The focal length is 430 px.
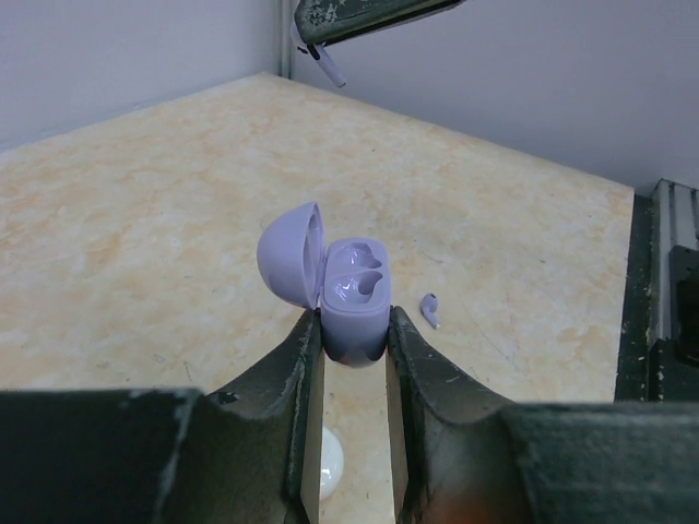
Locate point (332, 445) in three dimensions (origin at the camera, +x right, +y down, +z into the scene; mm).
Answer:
(-14, 112, 260)

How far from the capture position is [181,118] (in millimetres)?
647

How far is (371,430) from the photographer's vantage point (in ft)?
0.955

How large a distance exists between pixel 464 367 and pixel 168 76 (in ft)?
2.121

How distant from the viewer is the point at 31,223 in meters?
0.419

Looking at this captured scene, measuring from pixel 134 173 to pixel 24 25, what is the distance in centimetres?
20.7

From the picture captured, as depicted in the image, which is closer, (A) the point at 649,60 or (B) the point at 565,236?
(B) the point at 565,236

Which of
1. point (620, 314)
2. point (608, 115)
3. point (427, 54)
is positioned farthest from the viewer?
point (427, 54)

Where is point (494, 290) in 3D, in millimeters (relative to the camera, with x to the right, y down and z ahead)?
(136, 28, 417)

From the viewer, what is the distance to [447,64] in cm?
72.8

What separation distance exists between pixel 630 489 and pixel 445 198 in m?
0.532

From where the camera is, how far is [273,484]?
61 mm

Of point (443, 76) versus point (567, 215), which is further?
point (443, 76)

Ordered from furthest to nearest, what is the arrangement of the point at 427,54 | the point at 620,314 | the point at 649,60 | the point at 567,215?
the point at 427,54 > the point at 649,60 > the point at 567,215 > the point at 620,314

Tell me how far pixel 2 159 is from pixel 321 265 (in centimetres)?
56.5

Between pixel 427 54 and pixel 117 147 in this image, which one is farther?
pixel 427 54

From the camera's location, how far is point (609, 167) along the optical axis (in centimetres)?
68.3

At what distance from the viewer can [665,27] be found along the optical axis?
0.565 metres

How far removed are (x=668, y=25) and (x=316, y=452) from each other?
2.378 feet

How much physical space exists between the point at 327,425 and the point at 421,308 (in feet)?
0.469

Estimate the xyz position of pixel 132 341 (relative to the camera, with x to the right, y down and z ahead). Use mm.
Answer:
(-171, 60, 325)

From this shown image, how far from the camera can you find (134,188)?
1.596 feet

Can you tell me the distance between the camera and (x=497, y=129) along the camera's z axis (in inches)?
29.14
